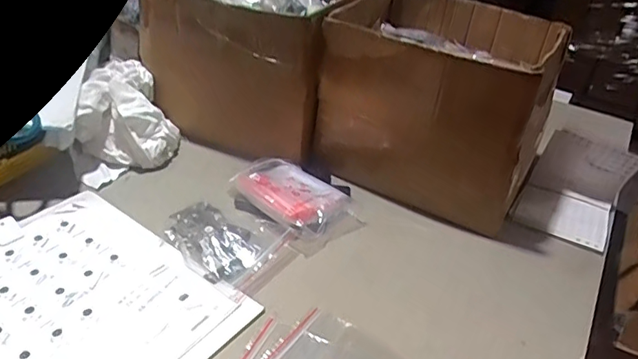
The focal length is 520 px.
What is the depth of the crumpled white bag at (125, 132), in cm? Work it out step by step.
Endpoints: (113, 59), (113, 180)
True size ≈ 18.9 cm
Apparent size = 180 - 59 = 121 px
Depth = focal length × true size / apparent size = 520 × 18.9 / 121 = 81.2 cm
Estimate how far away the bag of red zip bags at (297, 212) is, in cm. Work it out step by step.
Endpoints: (251, 164), (338, 238)
True size ≈ 16.2 cm
Apparent size = √((338 - 251)² + (238 - 164)²) = 114 px
Depth = focal length × true size / apparent size = 520 × 16.2 / 114 = 73.9 cm
